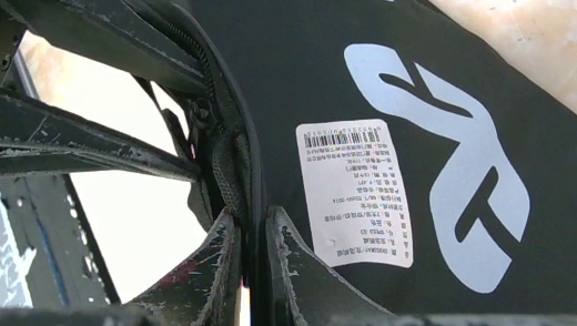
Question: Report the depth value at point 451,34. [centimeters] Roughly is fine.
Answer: 27 centimeters

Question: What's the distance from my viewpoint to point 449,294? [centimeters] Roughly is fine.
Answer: 16 centimeters

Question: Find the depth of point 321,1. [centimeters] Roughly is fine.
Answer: 22 centimeters

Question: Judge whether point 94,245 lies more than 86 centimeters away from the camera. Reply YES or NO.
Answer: NO

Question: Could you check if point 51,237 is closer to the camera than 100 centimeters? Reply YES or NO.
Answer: YES

